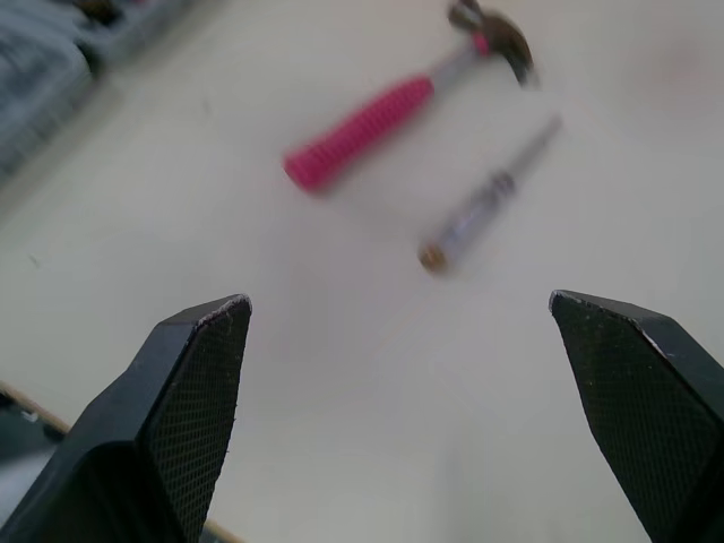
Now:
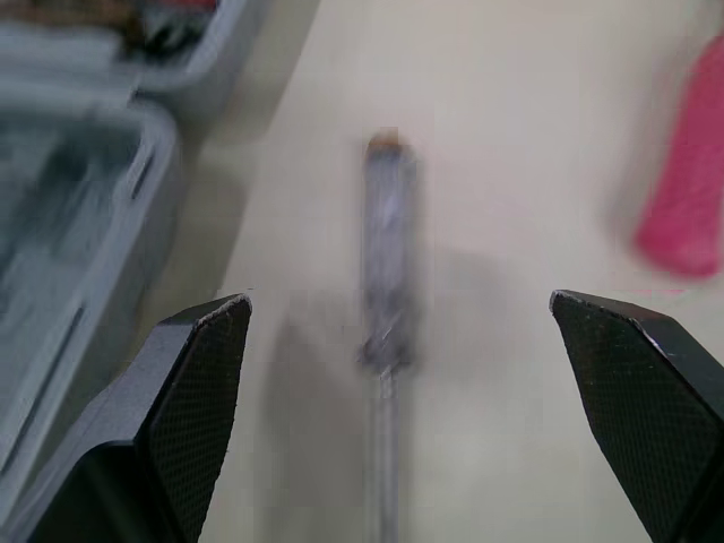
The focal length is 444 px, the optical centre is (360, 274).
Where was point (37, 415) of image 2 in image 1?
out of view
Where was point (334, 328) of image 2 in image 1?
[136, 180]
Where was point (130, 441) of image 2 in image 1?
on the gripper
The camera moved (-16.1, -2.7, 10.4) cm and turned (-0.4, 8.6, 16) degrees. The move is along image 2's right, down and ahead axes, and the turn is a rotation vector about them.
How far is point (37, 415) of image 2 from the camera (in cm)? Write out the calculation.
In image 1: out of view, so can't triangulate
Estimated depth ~ 8.7 cm
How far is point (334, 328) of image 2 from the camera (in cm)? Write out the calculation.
In image 1: (136, 180)
Lens distortion: small
Without the rotation = (136, 180) rotated by (0.4, -8.6, -16) degrees = (25, 249)
Shift in x = 25 - 334 = -309 px
Pixels from centre = 25 - 360 = -335 px
Depth = (focal length * move right - pixels from centre * move ahead) / shift = (444 * (-16.1) - (-335) * 10.4) / (-309) = (-7148.4 - (-3484)) / (-309) = -3664.4 / (-309) = 11.9 cm
